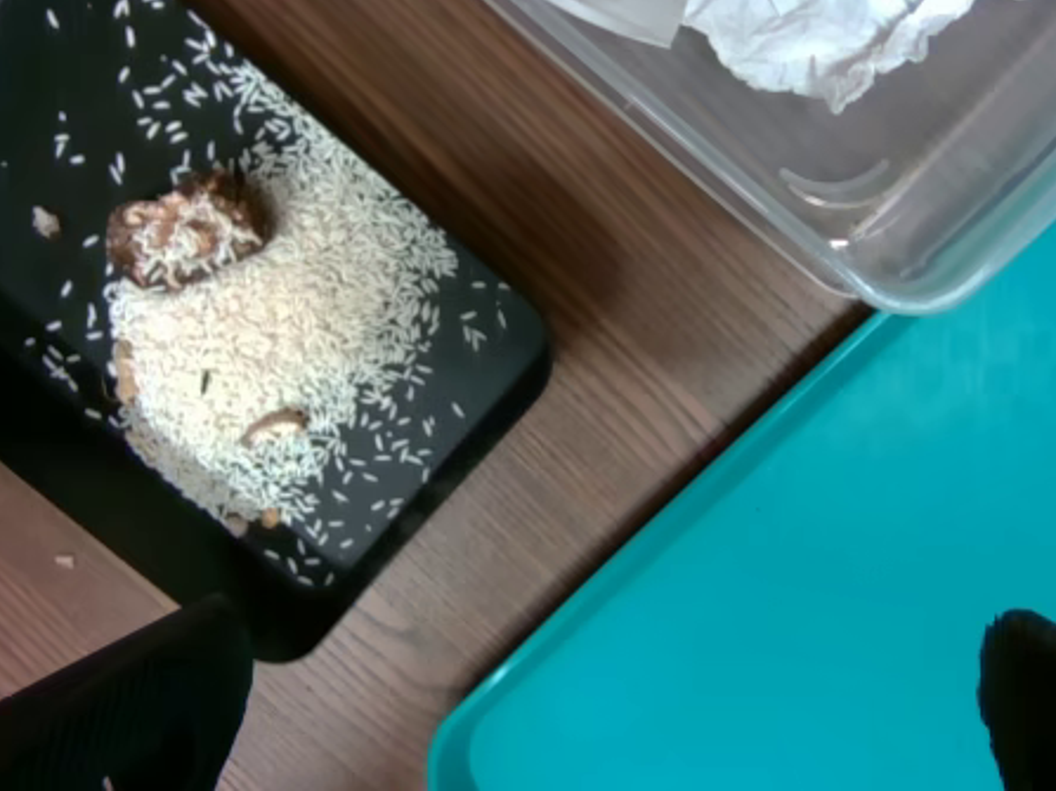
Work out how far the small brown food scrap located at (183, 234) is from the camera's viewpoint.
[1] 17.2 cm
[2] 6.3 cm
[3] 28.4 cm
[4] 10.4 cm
[3] 28.4 cm
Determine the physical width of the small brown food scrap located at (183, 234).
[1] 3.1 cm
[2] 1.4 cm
[1] 3.1 cm
